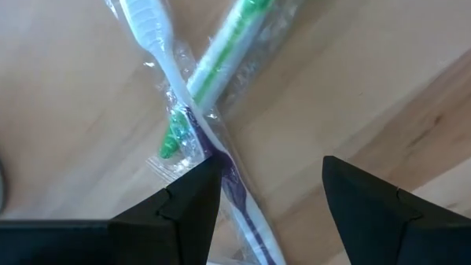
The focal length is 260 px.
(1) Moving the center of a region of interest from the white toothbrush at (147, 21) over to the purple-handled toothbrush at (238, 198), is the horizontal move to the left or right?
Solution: right
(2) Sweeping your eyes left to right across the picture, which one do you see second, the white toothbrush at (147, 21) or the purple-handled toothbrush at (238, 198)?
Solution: the purple-handled toothbrush
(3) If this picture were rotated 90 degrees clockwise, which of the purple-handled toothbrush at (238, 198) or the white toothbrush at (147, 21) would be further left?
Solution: the purple-handled toothbrush
